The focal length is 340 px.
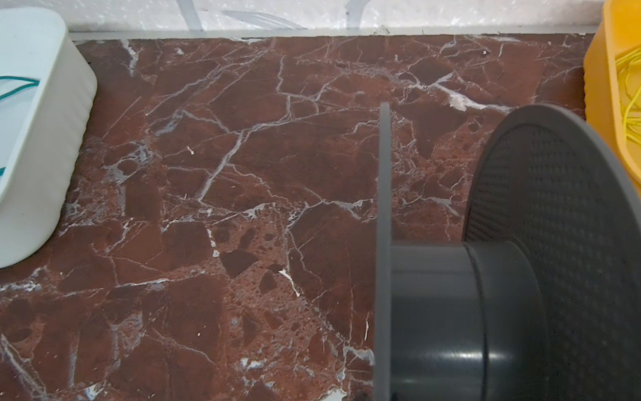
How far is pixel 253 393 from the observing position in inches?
10.12

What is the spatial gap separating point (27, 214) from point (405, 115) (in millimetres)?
333

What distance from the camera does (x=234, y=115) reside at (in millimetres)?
387

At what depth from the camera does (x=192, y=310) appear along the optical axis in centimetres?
29.4

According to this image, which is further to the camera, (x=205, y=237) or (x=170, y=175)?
(x=170, y=175)

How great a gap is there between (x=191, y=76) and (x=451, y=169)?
1.001 feet

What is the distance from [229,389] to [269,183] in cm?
16.4

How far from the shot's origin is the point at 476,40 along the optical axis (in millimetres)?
393

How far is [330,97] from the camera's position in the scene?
38.1 centimetres

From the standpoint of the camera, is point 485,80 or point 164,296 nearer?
point 164,296

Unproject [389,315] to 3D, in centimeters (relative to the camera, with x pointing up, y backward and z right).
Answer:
(-2.5, -7.7, 1.6)

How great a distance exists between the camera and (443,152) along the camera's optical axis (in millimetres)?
328

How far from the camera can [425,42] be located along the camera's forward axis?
402mm

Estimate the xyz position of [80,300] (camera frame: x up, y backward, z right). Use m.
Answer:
(-0.076, -0.313, -0.191)

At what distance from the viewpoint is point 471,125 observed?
0.339 meters

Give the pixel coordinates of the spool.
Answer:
[449, 328]

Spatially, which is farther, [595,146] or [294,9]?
[294,9]

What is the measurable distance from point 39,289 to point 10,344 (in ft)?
0.134
